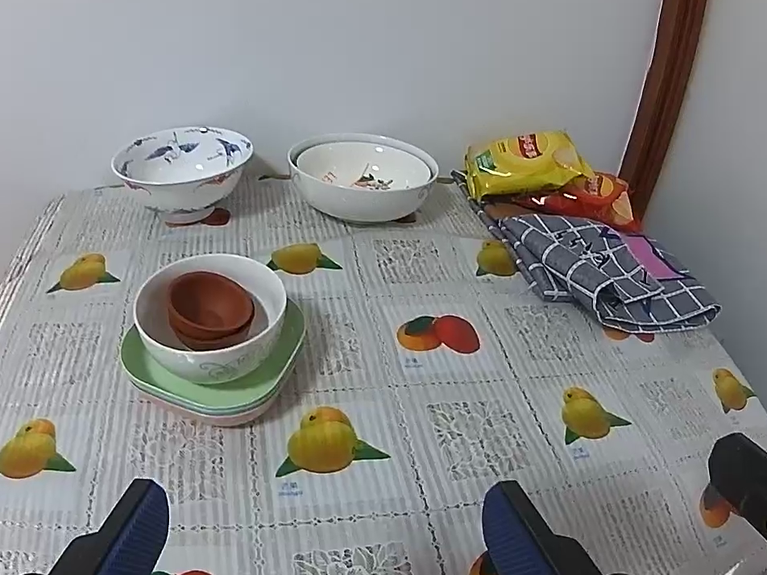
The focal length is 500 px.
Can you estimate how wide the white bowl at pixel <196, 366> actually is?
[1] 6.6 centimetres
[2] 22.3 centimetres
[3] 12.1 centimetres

[3] 12.1 centimetres

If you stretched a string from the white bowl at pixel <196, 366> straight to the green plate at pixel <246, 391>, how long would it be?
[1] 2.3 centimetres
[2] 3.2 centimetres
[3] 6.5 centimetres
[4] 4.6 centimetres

[4] 4.6 centimetres

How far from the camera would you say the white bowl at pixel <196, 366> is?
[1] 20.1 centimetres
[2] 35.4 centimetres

[2] 35.4 centimetres

